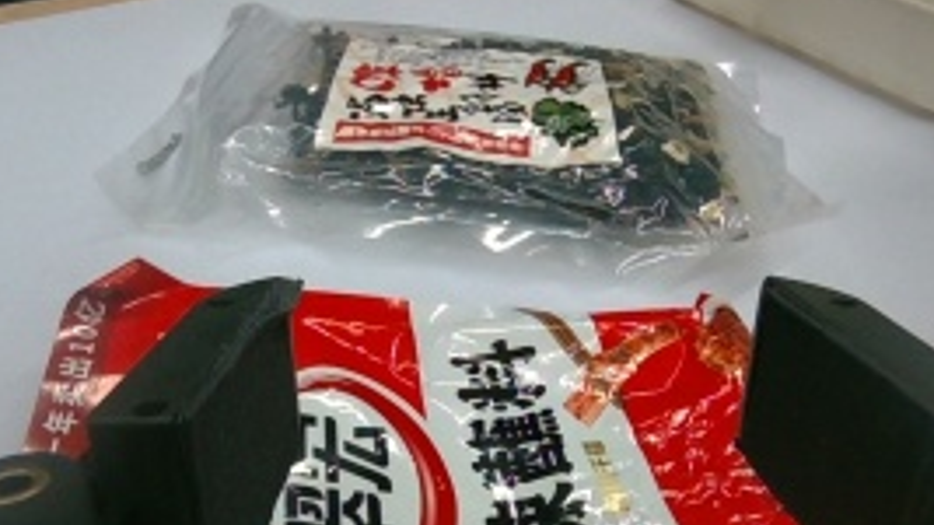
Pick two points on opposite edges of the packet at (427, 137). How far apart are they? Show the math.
True size ≈ 27.2 cm
Edge pixels: (169, 111), (788, 175)
Size in pixels = √((788 - 169)² + (175 - 111)²) = 622 px
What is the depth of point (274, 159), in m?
0.29
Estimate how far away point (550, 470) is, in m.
0.20
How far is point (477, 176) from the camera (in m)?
0.29
